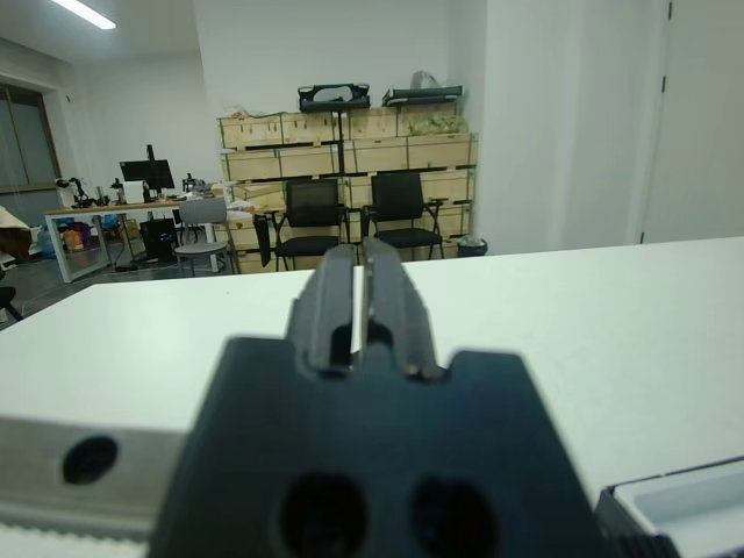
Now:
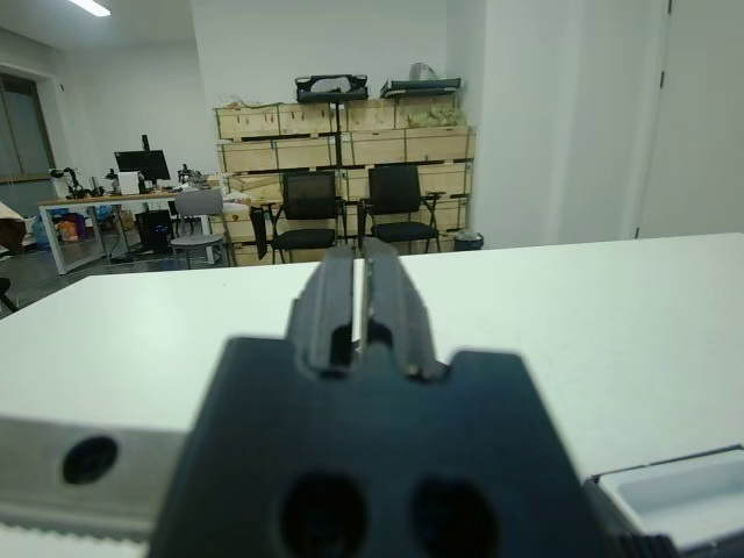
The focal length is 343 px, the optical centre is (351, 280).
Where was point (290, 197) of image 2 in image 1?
[293, 204]
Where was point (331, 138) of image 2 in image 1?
[334, 147]
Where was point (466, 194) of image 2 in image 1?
[469, 200]
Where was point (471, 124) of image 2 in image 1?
[473, 131]
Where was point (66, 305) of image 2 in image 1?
[70, 313]
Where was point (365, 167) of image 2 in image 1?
[368, 175]
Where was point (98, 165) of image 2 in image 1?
[103, 175]
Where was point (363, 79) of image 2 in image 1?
[365, 88]
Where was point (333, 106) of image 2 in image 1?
[335, 115]
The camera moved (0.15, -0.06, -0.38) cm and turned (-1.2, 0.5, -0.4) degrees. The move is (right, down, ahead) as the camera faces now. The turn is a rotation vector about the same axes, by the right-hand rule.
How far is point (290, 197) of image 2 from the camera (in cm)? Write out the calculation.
Match in image 1: (293, 204)
Lens distortion: small
Without the rotation = (293, 204) rotated by (1.2, -0.5, 0.4) degrees = (290, 196)
Disparity in y = 196 − 197 = -1 px, too small to triangulate
Depth by eye ≈ 243.7 cm
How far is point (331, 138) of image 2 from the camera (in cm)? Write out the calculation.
Match in image 1: (334, 147)
Lens distortion: small
Without the rotation = (334, 147) rotated by (1.2, -0.5, 0.4) degrees = (332, 138)
Disparity in x = 332 − 331 = 1 px, too small to triangulate
Depth by eye ≈ 266.7 cm
